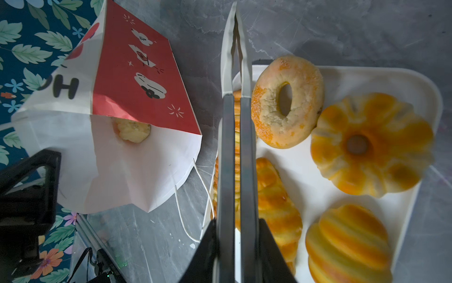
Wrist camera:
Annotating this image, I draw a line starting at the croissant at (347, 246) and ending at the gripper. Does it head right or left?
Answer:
left
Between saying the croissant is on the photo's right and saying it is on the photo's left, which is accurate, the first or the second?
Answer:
the first
